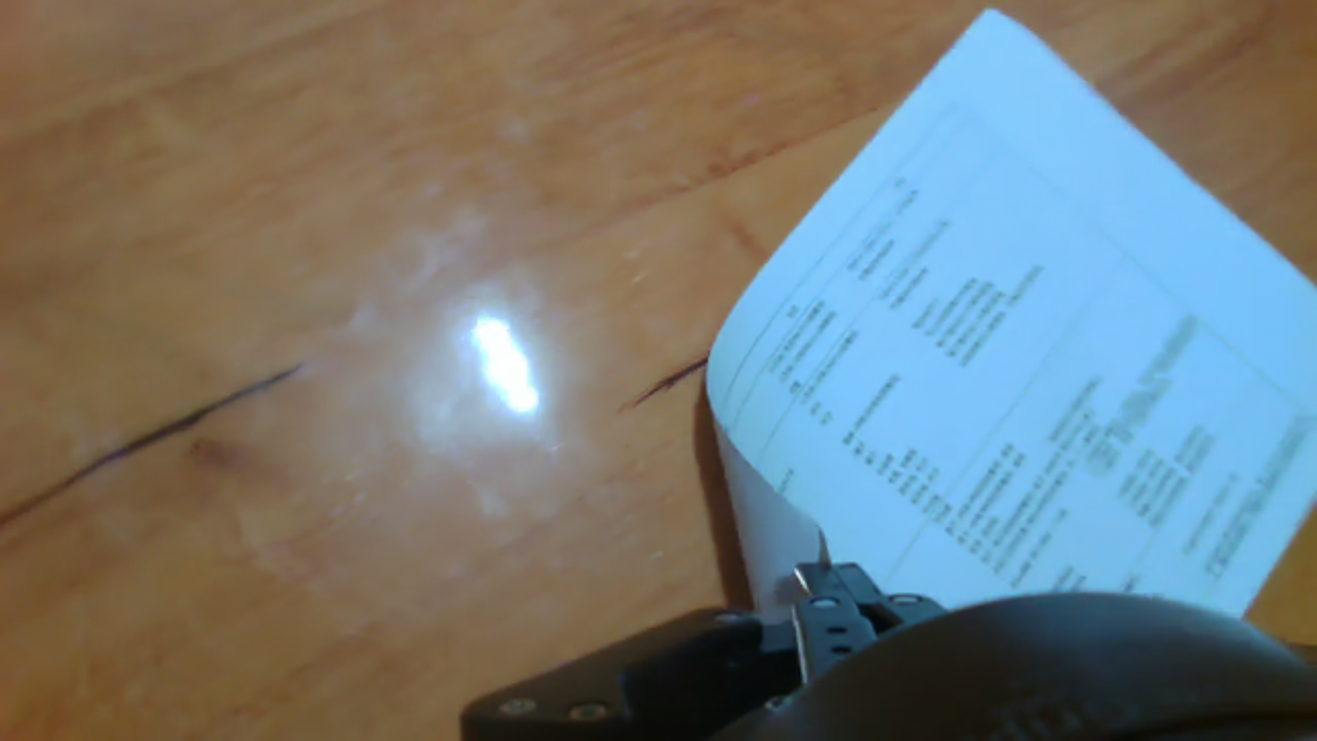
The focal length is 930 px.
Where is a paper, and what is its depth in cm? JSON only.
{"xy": [1011, 392], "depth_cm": 33.0}
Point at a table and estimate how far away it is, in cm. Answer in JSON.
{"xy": [309, 245], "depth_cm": 30.2}
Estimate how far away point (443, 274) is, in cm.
30.7
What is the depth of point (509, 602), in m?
0.294
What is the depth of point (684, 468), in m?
0.309
